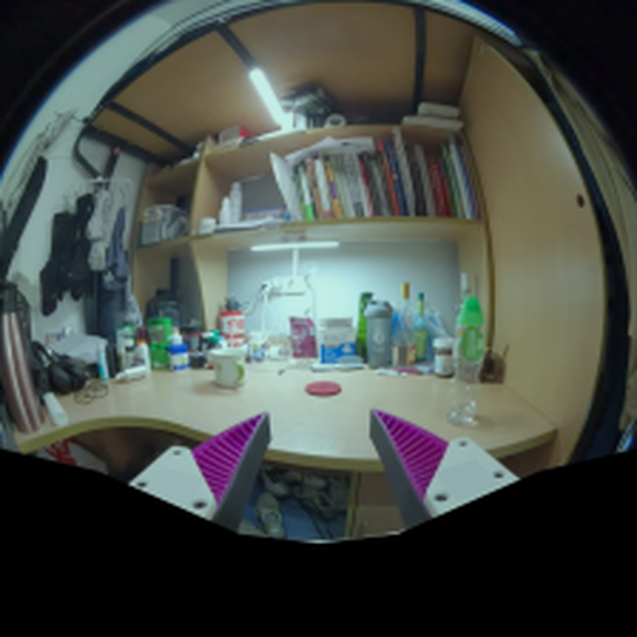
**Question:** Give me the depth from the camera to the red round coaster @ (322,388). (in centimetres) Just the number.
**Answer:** 61

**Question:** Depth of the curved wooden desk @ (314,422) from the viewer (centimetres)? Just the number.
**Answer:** 43

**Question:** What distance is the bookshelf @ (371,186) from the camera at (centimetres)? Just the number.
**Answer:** 70

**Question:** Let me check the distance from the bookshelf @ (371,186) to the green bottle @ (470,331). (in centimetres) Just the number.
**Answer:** 56

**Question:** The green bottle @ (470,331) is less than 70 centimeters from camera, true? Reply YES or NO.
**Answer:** YES.

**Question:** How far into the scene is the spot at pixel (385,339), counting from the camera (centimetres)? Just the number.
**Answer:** 77

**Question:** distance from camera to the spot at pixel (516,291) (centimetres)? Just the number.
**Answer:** 48

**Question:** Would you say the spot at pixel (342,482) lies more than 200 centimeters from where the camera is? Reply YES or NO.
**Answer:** NO.

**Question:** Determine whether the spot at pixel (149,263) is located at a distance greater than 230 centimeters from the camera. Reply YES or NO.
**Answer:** NO.

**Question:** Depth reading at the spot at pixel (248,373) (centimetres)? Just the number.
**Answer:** 74

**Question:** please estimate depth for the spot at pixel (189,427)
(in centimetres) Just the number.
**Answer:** 38

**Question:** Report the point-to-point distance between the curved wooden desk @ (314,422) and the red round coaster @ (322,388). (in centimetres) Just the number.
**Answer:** 17

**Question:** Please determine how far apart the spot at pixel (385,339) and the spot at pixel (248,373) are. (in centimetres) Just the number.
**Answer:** 44

